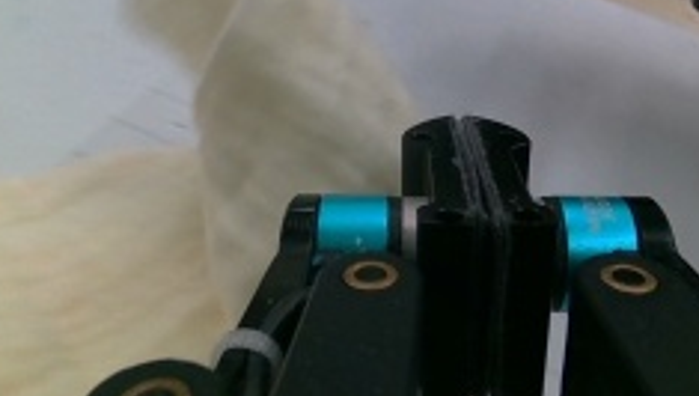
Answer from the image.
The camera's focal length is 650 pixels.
Tell me the depth offset from pixel column 388, row 305 to pixel column 171, row 257. Give it in centimeters. Number only.
11.7
Guess how far pixel column 471, row 22 is from the lens. Give it in centimeters. Number only.
30.8
Please estimate how far pixel column 471, row 22 lies from pixel column 676, row 34. Give it in centimeters. Number only.
12.6
Next: depth of pixel column 676, row 34 minus depth of pixel column 31, row 150. Give it in centimeters. Number only.
13.4
